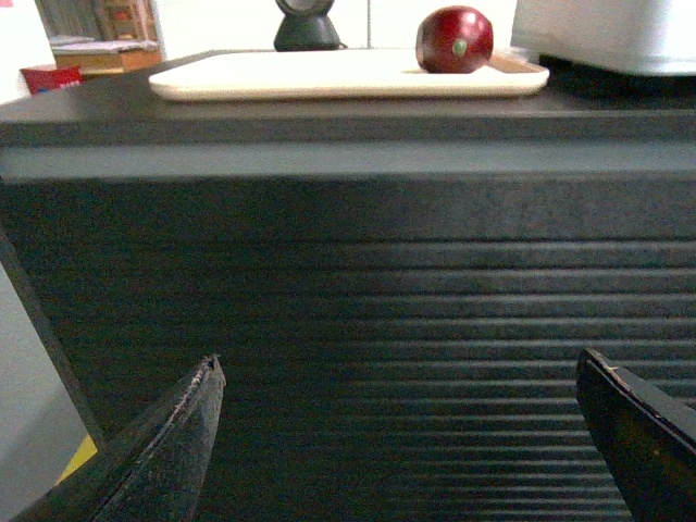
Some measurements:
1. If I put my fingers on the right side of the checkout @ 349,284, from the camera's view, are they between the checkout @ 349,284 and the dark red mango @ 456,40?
yes
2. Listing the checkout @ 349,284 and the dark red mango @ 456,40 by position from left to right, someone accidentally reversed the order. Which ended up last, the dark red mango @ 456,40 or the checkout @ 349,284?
the checkout
